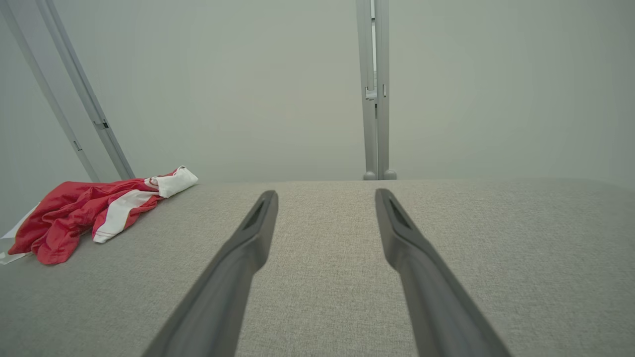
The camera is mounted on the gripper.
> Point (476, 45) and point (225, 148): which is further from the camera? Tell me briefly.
Point (225, 148) is deeper.
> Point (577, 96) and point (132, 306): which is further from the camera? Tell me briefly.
Point (577, 96) is deeper.
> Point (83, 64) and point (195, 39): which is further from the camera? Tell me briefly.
Point (83, 64) is deeper.
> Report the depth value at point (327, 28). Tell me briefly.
Around 0.640 m.
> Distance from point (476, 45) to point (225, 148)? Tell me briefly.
Looks like 0.808 m.
